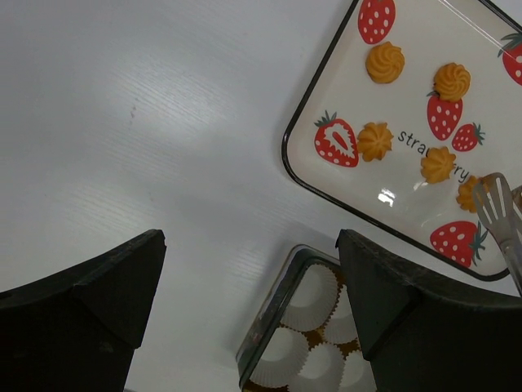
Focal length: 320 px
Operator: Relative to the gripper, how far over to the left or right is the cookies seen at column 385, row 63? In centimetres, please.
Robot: Right by 13.4 cm.
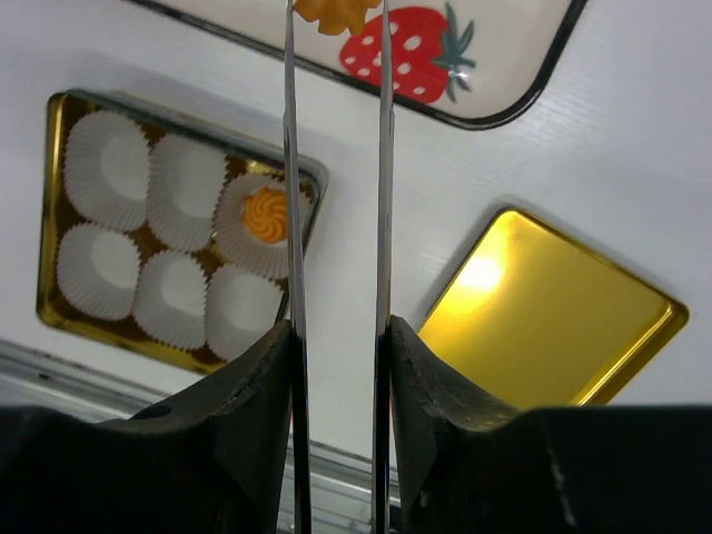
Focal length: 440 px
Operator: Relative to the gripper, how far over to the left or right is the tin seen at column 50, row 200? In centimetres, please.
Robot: Left by 19.9 cm.
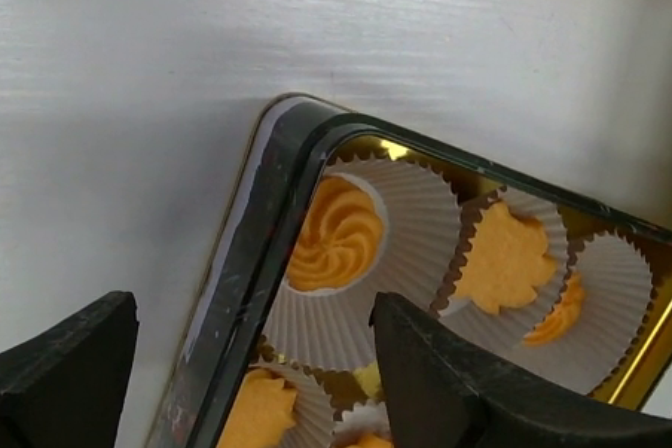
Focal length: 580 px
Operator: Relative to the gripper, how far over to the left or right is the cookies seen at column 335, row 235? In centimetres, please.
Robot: Right by 2.5 cm.
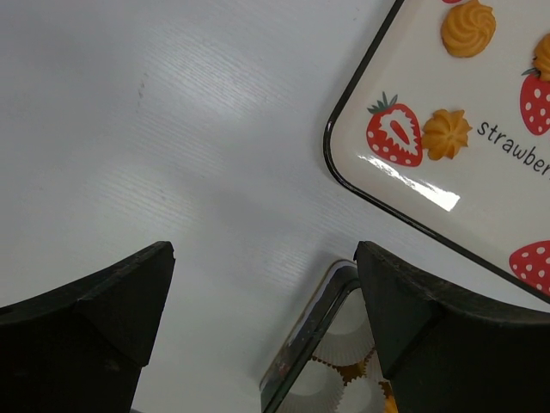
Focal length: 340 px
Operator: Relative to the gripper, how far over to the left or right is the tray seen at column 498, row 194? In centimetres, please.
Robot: Right by 21.0 cm.
